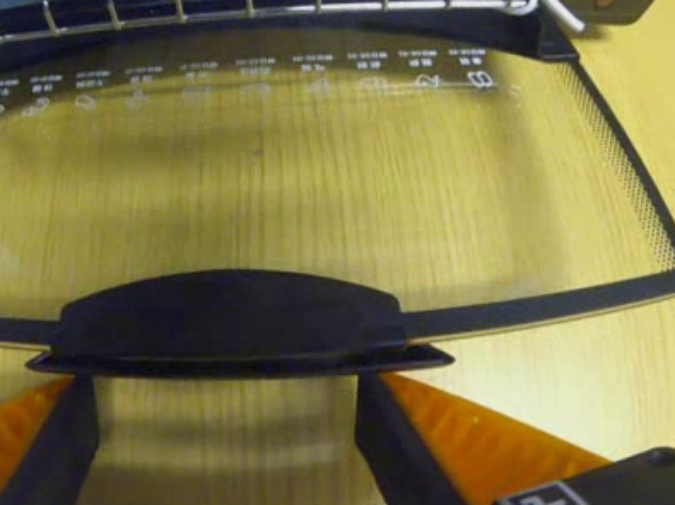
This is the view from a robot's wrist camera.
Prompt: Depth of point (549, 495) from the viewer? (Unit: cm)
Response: 8.1

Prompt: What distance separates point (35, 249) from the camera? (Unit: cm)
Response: 17.7

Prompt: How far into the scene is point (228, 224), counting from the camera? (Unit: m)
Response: 0.188

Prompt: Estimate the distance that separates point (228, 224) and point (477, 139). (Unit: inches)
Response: 3.9

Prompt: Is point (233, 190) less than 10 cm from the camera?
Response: no

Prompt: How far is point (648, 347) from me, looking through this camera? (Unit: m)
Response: 0.191

